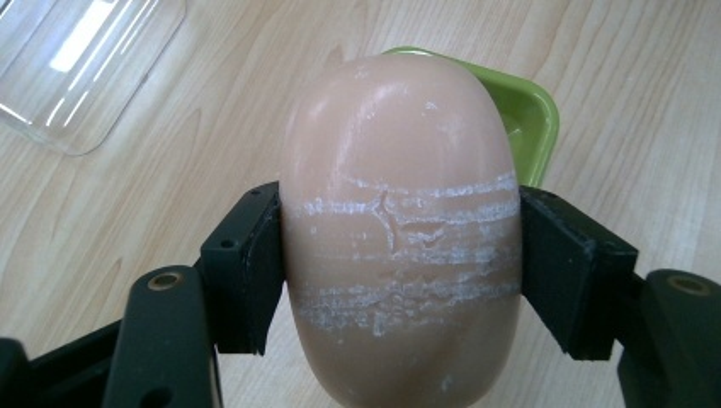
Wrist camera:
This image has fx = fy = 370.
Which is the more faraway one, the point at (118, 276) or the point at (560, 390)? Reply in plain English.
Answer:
I'd go with the point at (118, 276).
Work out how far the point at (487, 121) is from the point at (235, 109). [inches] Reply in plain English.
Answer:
About 7.1 inches.
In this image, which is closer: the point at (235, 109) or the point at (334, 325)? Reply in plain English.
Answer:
The point at (334, 325).
